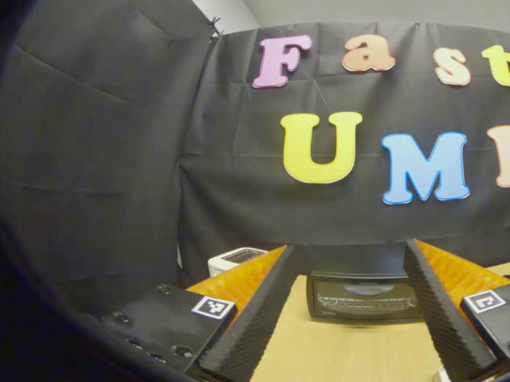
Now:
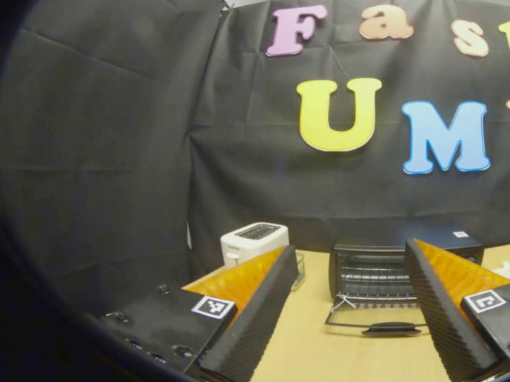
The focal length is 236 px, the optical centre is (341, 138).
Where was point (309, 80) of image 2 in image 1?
[293, 113]
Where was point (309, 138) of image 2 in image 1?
[292, 170]
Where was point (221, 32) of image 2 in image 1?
[210, 60]
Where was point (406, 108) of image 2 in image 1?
[385, 141]
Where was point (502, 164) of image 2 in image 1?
[481, 192]
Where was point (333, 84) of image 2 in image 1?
[315, 118]
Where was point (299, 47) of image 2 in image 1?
[284, 79]
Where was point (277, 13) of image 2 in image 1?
[264, 43]
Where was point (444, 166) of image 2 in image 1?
[423, 196]
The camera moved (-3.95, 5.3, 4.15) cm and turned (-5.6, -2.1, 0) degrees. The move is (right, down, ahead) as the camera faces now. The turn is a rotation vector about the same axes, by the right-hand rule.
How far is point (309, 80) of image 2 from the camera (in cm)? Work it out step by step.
In image 1: (293, 113)
Lens distortion: too large to triangulate
Estimated depth ≈ 98.3 cm
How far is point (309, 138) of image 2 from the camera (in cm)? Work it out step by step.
In image 1: (292, 170)
Lens distortion: small
Without the rotation = (292, 170) rotated by (5.6, 2.1, 0) degrees = (301, 147)
Disparity in y = 147 - 138 = 9 px, too small to triangulate
Estimated depth ≈ 92.5 cm
